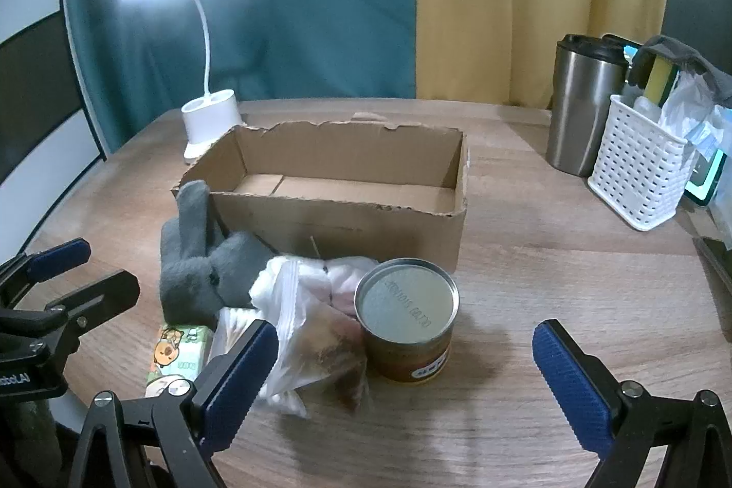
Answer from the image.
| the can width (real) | 0.05 m |
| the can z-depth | 0.17 m |
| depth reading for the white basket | 0.24 m |
